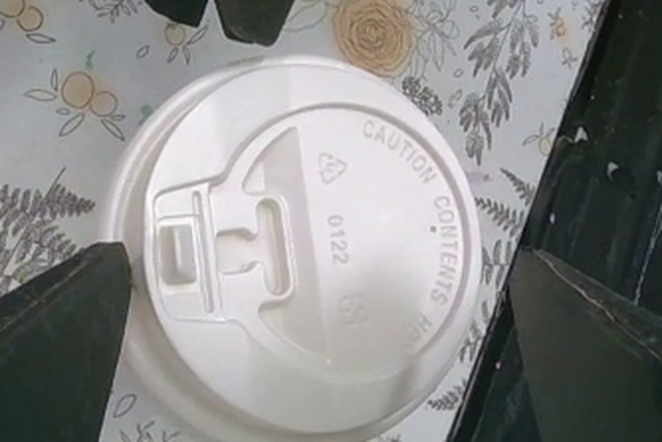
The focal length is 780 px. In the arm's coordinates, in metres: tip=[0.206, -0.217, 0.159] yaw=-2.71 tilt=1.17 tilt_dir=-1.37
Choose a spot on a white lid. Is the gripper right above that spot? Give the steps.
White lid: pixel (306, 224)
Spot straight below the gripper: (296, 270)
Offset right in the picture ≈ 0.002 m
Offset up in the picture ≈ 0.010 m
Picture right, in the arm's axes = (cos(yaw), sin(yaw)) = (cos(-2.71), sin(-2.71)) = (-0.908, -0.418)
Picture up, in the arm's axes = (-sin(yaw), cos(yaw)) = (0.418, -0.908)
Move = offset right * picture right + offset up * picture up = 0.002 * (-0.908, -0.418) + 0.010 * (0.418, -0.908) = (0.002, -0.010) m
New position = tip + move = (0.206, -0.217) + (0.002, -0.010) = (0.208, -0.227) m
Distance to move = sqrt(0.002^2 + (-0.010)^2) = 0.010 m
Lined up (within 0.02 m)? 0.010 < 0.02, so yes
